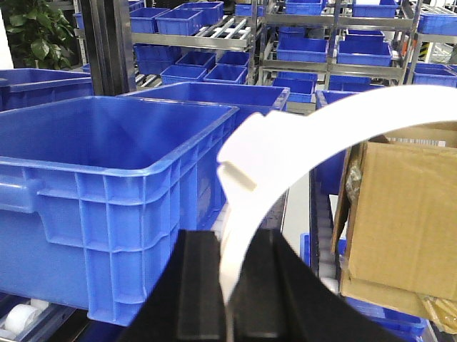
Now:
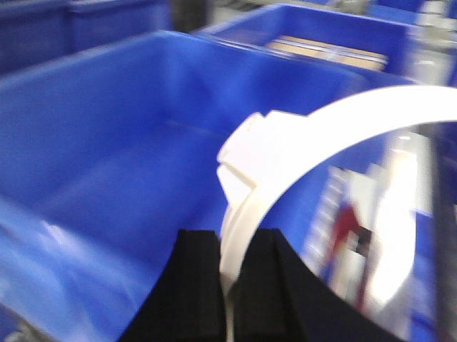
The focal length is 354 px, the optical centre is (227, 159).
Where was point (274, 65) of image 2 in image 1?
[178, 109]
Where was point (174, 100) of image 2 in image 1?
[101, 149]
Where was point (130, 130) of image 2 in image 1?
hidden
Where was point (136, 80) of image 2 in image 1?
[68, 129]
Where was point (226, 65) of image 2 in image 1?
[142, 115]
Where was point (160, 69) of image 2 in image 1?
[87, 122]
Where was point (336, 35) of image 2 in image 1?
[230, 101]
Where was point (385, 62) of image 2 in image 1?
hidden
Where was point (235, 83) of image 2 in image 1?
[150, 128]
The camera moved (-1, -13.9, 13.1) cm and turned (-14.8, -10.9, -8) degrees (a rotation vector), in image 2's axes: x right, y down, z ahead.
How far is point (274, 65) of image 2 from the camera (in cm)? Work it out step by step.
Same point in image 1: (178, 109)
Lens distortion: small
Corrected for the turn = (178, 109) rotated by (14.8, 10.9, 8) degrees = (259, 8)
Shift in y = 8 − 65 = -57 px
Pixels from centre = 8 − 159 = -151 px
Depth = (focal length × move down − pixels from centre × move ahead) / shift = (354 × (-13.9) − (-151) × 13.1) / (-57) = (-4920.6 − (-1978.1)) / (-57) = -2942.5 / (-57) = 51.6 cm
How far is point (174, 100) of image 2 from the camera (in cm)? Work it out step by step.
Same point in image 1: (101, 149)
Lens distortion: small
Corrected for the turn = (101, 149) rotated by (14.8, 10.9, 8) degrees = (178, 44)
Shift in y = 44 − 100 = -56 px
Pixels from centre = 44 − 159 = -115 px
Depth = (focal length × move down − pixels from centre × move ahead) / shift = (354 × (-13.9) − (-115) × 13.1) / (-56) = (-4920.6 − (-1506.5)) / (-56) = -3414.1 / (-56) = 61.0 cm
